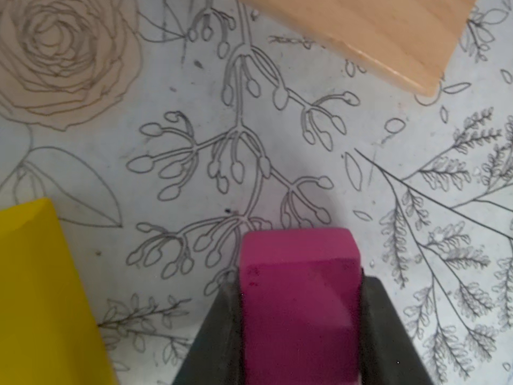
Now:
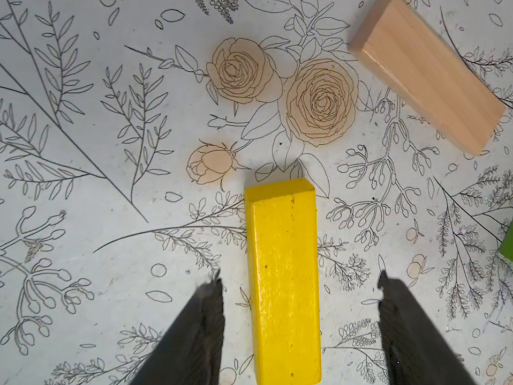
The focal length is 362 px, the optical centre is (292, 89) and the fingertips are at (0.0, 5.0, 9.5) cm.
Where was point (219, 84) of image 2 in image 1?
out of view
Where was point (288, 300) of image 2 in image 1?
out of view
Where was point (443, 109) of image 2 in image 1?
[322, 6]
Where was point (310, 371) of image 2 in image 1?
out of view
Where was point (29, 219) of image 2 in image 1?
out of view
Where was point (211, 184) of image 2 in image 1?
out of view
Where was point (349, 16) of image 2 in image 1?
out of view
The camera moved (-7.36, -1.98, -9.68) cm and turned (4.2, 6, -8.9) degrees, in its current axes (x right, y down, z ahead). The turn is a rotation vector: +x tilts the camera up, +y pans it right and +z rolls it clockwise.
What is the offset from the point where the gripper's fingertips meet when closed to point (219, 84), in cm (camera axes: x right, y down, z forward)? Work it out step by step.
Same point in image 1: out of view, so can't triangulate
Depth by eye ≈ 15.4 cm
Right of the camera = (x - centre x) · depth / focal length = (219 - 292) · 15.4 / 362 = -3.1 cm
Down from the camera = (y - centre y) · depth / focal length = (84 - 89) · 15.4 / 362 = -0.2 cm
From the fingertips = (right, down, depth) - fingertips = (-3.1, -0.2, 15.4) - (0.0, 5.0, 9.5) = (-3.1, -5.2, 5.9) cm
Would closing now pinch that exact spot? no
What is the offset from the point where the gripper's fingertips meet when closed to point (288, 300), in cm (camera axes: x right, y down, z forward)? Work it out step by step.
Same point in image 1: out of view, so can't triangulate
Depth by eye ≈ 16.2 cm
Right of the camera ≈ -0.2 cm
Down from the camera ≈ 8.8 cm
From the fingertips = (right, down, depth) - fingertips = (-0.2, 8.8, 16.2) - (0.0, 5.0, 9.5) = (-0.2, 3.8, 6.7) cm
Would closing now pinch that exact spot? no
